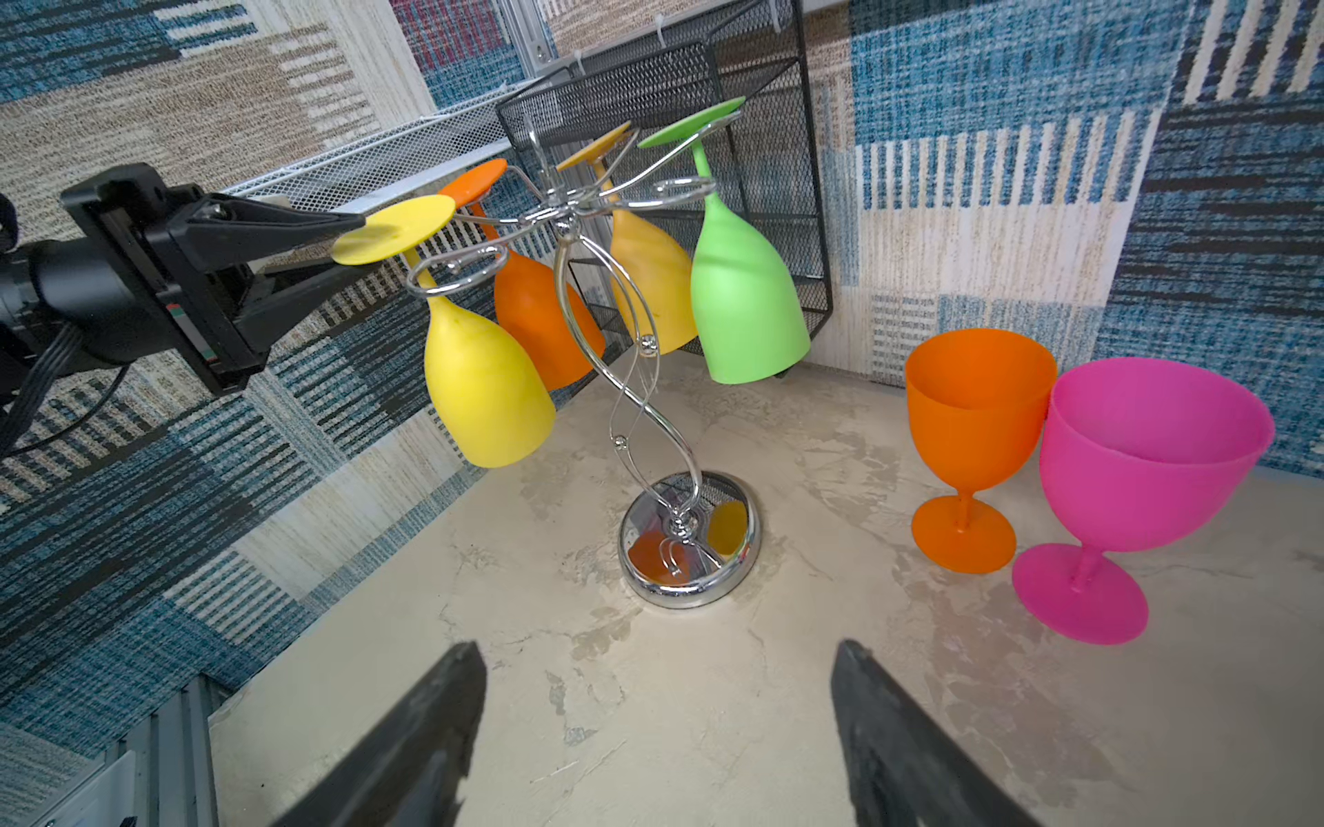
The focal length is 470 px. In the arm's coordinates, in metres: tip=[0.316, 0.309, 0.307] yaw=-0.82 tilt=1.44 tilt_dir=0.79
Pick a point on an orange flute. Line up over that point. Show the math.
Orange flute: pixel (531, 320)
Where the gripper would land: below the picture
Gap right in the picture: about -0.120 m
Gap up in the picture: about 0.311 m
Picture right, in the arm's axes = (cos(yaw), sin(yaw)) = (cos(-0.82), sin(-0.82)) = (0.682, -0.731)
Picture up, in the arm's axes = (-sin(yaw), cos(yaw)) = (0.731, 0.682)
Move = gap right * picture right + gap up * picture up = -0.120 * (0.682, -0.731) + 0.311 * (0.731, 0.682) = (0.146, 0.300) m
New position = tip + move = (0.316, 0.309) + (0.146, 0.300) = (0.462, 0.609) m
Distance to move = sqrt(0.146^2 + 0.300^2) = 0.334 m
Lined up before the move (within 0.02 m)? 0.334 >= 0.02, so no
